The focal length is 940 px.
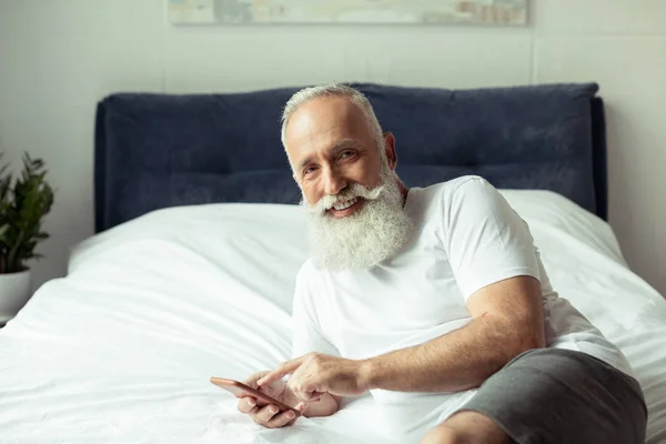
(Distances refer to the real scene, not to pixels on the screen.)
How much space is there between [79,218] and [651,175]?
81.0 inches

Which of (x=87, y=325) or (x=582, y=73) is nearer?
(x=87, y=325)

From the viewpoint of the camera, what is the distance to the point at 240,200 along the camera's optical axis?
10.2 feet

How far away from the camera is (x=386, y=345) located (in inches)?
68.6

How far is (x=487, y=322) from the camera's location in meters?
1.55

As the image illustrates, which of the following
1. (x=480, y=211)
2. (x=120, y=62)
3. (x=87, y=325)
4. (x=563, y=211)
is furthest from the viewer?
(x=120, y=62)

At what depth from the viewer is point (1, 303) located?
9.86ft

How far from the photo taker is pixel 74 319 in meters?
2.41

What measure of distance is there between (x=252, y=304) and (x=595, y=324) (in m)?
0.86

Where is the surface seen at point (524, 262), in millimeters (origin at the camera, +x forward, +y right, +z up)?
(1603, 327, -69)

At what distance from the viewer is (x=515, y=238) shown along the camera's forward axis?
5.35 ft

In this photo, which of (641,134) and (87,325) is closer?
(87,325)

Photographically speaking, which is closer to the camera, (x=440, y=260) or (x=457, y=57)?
(x=440, y=260)

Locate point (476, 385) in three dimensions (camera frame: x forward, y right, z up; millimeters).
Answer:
(1585, 243, -277)

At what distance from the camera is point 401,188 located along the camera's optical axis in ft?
6.09

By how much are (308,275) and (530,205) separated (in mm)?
1098

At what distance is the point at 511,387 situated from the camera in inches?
53.4

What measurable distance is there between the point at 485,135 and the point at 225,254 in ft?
3.35

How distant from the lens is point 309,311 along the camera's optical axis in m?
1.90

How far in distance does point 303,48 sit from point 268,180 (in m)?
0.54

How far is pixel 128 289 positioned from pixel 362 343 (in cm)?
97

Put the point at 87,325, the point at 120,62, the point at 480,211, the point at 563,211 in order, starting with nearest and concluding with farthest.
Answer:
the point at 480,211, the point at 87,325, the point at 563,211, the point at 120,62

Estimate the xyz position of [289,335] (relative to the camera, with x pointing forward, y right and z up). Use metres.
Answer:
(2.30, -0.11, -0.28)
